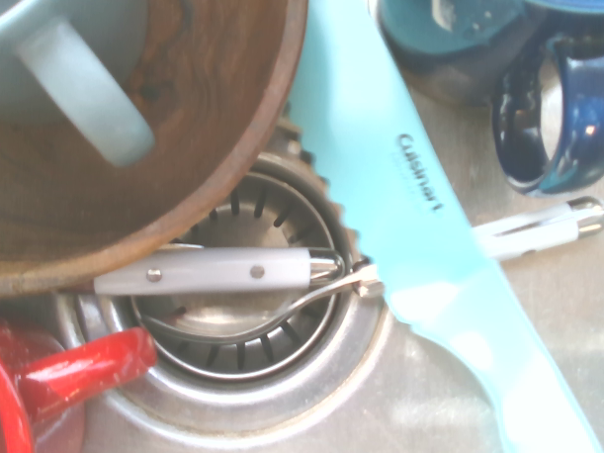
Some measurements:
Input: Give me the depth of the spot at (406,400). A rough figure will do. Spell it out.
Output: nine inches
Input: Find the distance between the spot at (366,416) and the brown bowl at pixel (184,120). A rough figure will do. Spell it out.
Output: five inches
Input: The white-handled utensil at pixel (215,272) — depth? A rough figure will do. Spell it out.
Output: eight inches
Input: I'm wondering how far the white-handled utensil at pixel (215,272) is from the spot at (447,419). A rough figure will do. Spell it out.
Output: four inches
